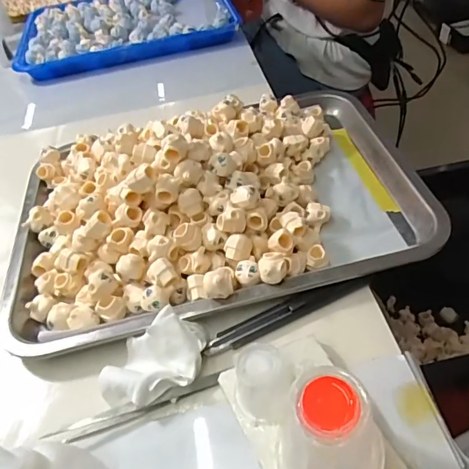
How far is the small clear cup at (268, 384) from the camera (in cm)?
27.0
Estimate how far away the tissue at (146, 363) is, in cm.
29.8
